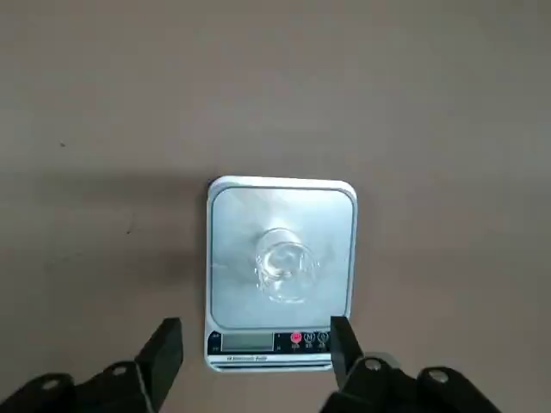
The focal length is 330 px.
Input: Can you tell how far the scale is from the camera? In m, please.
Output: 0.313
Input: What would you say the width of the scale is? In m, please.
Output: 0.141
